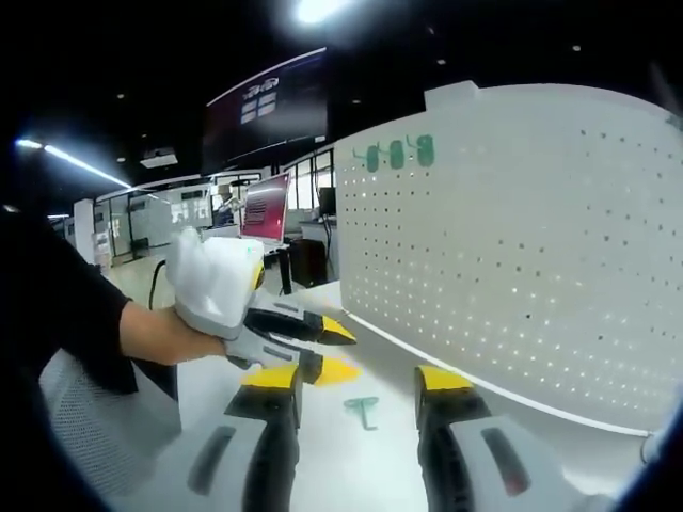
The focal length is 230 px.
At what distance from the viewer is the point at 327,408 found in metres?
0.247

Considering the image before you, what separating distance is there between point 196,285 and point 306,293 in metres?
0.500

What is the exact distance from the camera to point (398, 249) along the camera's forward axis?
13.41 inches

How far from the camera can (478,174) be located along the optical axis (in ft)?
0.714

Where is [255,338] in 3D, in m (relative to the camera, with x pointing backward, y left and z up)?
(-0.171, 0.084, -0.066)

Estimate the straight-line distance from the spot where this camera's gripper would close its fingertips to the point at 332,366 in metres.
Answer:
0.085

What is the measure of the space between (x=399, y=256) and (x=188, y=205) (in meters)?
6.275

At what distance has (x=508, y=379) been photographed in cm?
21.9

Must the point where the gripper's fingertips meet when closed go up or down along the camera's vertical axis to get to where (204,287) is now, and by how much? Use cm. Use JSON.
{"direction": "up", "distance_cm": 3.8}

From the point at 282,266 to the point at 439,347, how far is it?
0.687 meters

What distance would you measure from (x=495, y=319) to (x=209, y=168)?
3.236ft

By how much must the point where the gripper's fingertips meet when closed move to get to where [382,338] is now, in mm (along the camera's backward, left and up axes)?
(-274, -40, -88)

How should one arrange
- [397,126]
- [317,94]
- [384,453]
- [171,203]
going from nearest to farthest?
[384,453]
[397,126]
[317,94]
[171,203]

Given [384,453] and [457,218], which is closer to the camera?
[384,453]

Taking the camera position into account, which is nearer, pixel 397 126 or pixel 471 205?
pixel 471 205

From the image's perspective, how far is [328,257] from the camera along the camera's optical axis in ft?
8.867

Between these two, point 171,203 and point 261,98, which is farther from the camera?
point 171,203

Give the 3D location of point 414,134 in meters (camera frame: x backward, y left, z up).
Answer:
(-0.270, -0.083, 0.176)

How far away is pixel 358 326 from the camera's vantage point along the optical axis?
447 mm

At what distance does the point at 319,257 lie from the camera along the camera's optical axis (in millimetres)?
2662

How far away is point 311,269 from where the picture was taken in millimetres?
2615

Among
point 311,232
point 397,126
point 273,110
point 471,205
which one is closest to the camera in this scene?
point 471,205

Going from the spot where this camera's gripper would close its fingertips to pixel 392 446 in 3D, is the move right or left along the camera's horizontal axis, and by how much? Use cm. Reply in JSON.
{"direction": "right", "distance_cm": 3.0}

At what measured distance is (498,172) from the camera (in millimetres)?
197

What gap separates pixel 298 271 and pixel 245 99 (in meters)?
2.291

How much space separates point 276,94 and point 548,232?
2.549 ft

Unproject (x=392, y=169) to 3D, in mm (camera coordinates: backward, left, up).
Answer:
(-317, -56, 139)
